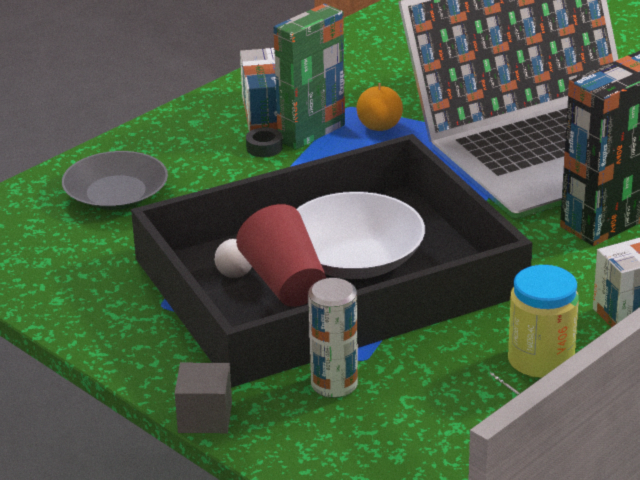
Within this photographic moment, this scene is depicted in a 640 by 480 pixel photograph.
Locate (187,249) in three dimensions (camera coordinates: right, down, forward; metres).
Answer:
(-0.169, 0.012, 2.267)

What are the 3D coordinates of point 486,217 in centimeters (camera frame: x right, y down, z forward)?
(20.6, -2.8, 220.1)

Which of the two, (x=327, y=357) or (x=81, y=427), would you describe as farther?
(x=81, y=427)

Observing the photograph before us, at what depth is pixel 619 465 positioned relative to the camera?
1.774 meters

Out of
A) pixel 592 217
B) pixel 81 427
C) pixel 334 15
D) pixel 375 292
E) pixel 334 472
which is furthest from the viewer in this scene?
pixel 81 427

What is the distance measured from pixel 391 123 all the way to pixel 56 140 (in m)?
1.491

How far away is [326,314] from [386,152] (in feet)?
1.478

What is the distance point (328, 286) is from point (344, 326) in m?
0.048

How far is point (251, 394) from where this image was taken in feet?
6.624

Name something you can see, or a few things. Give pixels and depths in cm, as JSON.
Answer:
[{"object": "cube", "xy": [203, 397], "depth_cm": 193.6}, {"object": "cup", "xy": [281, 252], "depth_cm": 208.5}]

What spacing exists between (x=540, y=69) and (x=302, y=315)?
68.9 centimetres

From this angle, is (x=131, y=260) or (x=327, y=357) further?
(x=131, y=260)

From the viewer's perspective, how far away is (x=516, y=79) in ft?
8.250

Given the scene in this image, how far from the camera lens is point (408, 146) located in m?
2.352

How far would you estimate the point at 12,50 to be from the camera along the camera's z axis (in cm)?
418.8

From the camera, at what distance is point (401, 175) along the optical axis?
7.778 feet

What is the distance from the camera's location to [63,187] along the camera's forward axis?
2361mm

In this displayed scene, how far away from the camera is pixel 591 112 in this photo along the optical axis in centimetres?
216.9
